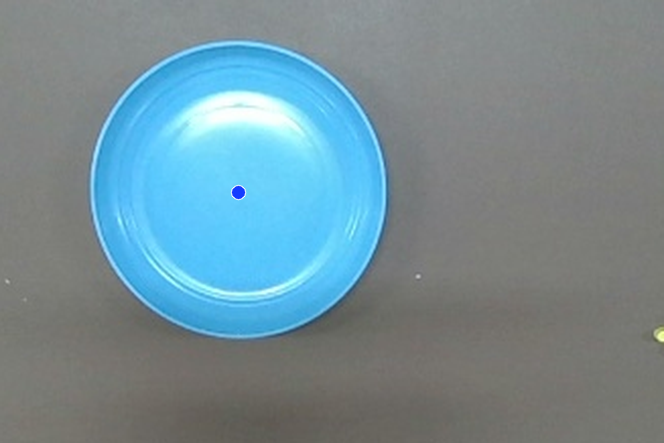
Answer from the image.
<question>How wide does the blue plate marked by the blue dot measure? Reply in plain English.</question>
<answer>roughly 19.9 centimeters</answer>
